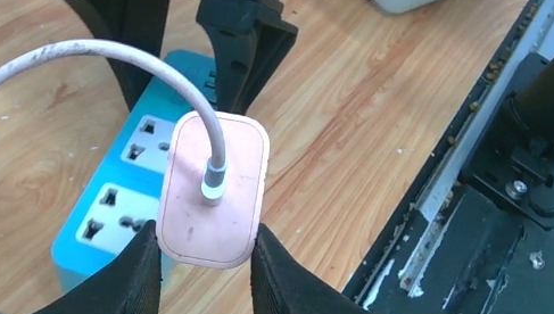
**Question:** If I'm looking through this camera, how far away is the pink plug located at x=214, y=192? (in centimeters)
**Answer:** Somewhere near 12.4 centimeters.

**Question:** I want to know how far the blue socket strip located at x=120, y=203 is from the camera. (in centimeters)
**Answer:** Somewhere near 22.4 centimeters.

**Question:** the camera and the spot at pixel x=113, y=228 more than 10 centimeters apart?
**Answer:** Yes.

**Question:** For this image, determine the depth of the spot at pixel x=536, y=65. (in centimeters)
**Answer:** 47.9 centimeters or so.

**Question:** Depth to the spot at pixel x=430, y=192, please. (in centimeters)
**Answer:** 34.9 centimeters or so.

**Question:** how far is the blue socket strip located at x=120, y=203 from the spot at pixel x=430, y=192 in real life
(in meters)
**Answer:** Around 0.217 meters.

